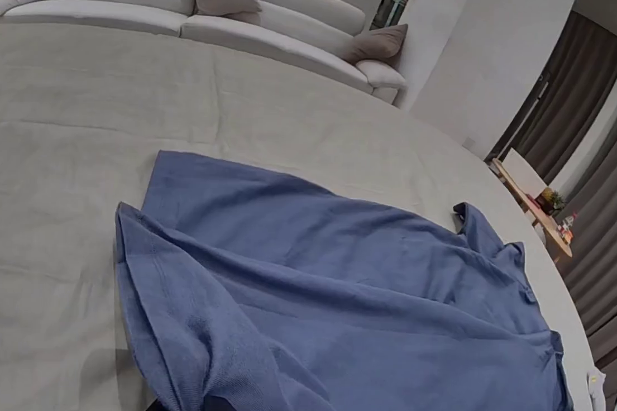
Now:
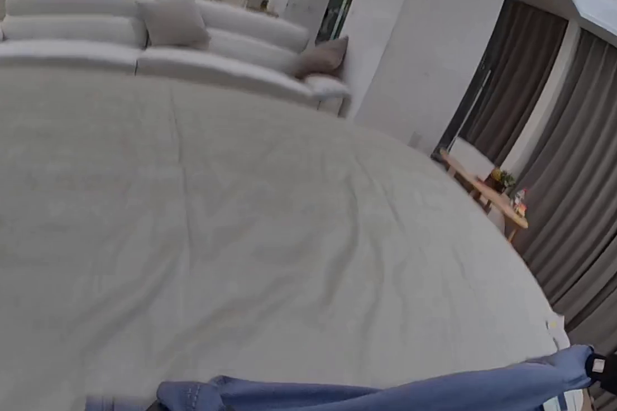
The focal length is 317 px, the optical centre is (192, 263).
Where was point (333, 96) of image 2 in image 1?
[388, 85]
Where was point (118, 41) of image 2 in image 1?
[162, 7]
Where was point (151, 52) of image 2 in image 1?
[196, 19]
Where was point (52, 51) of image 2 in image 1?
[91, 12]
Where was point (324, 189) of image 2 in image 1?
[387, 190]
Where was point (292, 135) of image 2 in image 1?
[350, 120]
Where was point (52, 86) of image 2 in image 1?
[79, 42]
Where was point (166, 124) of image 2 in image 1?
[205, 91]
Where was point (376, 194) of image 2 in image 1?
[440, 203]
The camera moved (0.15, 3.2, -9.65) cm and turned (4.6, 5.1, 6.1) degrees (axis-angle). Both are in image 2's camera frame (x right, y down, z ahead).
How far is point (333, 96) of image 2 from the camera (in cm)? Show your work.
Match in image 1: (388, 85)
Lens distortion: too large to triangulate
Depth ≈ 171.3 cm
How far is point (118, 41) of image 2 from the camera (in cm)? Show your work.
Match in image 1: (162, 7)
Lens distortion: too large to triangulate
Depth ≈ 186.3 cm
